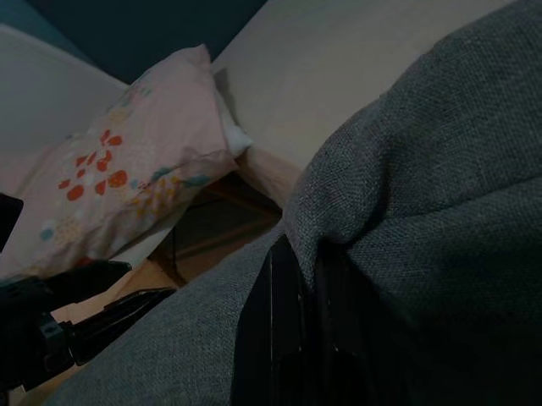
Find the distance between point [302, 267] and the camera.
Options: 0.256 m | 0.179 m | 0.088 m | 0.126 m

0.088 m

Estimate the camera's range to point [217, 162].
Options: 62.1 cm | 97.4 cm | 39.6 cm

62.1 cm

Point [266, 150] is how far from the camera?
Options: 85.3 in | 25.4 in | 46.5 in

25.4 in

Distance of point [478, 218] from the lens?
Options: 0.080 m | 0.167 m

0.080 m

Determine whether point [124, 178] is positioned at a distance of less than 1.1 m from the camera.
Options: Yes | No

Yes

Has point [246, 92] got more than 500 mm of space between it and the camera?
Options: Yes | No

Yes

